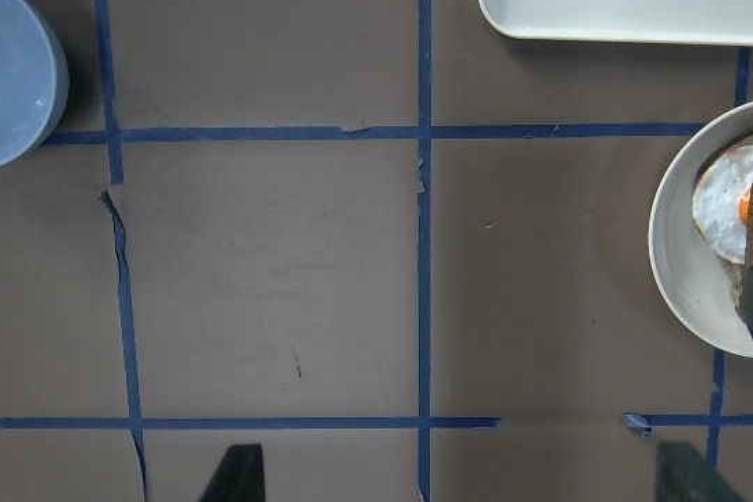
What is the projected distance from the fingertips to the plate at (678, 271) along the approach direction (mm)? -> 343
Left or right: which way must the jaws travel to line up with the plate at (678, 271)? -> right
